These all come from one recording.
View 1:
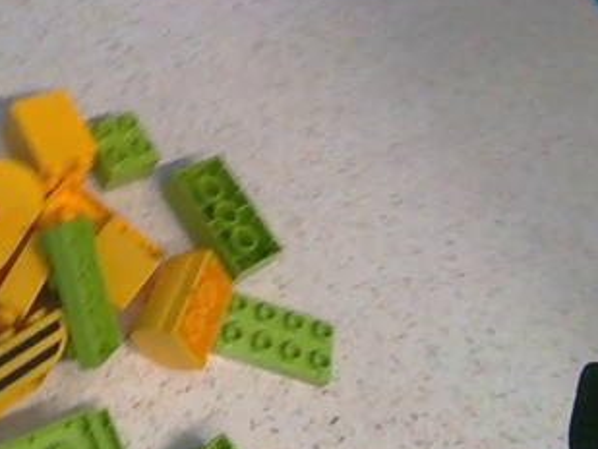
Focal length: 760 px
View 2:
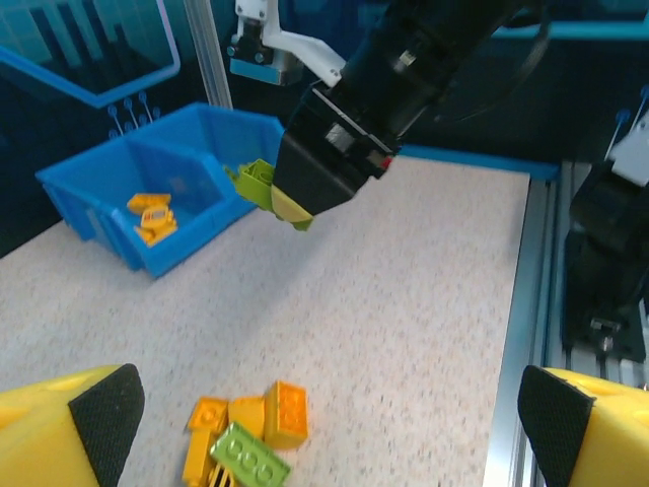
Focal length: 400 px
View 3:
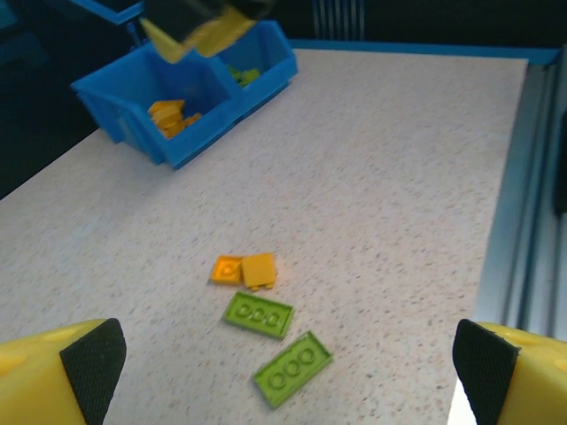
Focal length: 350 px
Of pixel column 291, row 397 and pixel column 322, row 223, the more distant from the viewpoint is pixel column 322, row 223.
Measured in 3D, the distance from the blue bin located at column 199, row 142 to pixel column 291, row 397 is 384 mm.
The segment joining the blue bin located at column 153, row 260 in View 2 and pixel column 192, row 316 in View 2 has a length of 88 mm.
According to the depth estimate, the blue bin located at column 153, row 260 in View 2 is 494 mm from the camera.
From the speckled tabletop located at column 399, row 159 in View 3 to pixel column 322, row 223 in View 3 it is 148 mm.
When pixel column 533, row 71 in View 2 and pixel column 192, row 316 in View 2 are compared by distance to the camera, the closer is pixel column 192, row 316 in View 2.
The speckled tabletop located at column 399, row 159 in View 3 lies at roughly 465 mm from the camera.
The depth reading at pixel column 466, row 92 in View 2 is 691 mm.
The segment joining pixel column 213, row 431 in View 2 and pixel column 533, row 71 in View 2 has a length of 678 mm.
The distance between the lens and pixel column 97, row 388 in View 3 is 83 mm.
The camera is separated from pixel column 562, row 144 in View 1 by 592 mm.
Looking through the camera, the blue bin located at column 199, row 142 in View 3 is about 531 mm away.
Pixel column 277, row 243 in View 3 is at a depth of 403 mm.
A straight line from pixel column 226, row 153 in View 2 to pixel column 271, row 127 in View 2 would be 148 mm long.
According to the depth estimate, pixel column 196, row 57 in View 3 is 547 mm from the camera.
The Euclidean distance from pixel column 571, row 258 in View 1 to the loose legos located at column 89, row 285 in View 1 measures 336 mm.
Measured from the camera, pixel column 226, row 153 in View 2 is 758 mm away.
